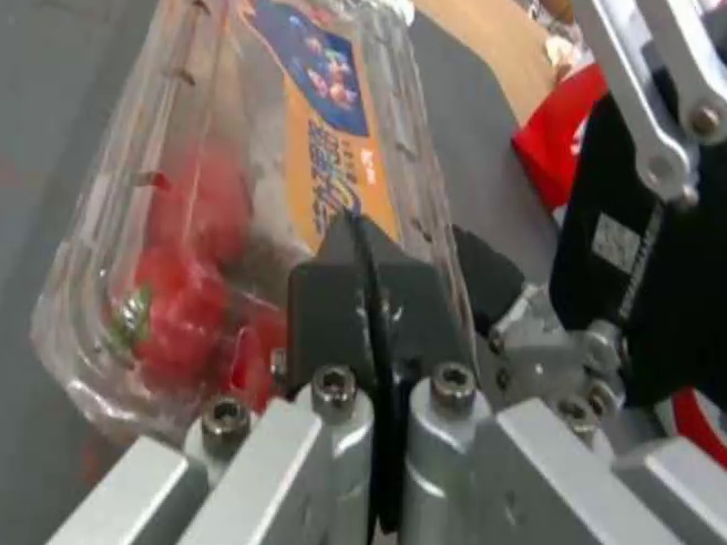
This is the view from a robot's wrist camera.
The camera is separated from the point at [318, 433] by 9 centimeters.
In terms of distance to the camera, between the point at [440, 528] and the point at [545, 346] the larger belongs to the point at [545, 346].
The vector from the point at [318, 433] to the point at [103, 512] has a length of 3 centimeters.
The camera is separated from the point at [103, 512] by 7 centimeters.
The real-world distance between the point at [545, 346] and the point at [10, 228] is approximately 15 centimeters.
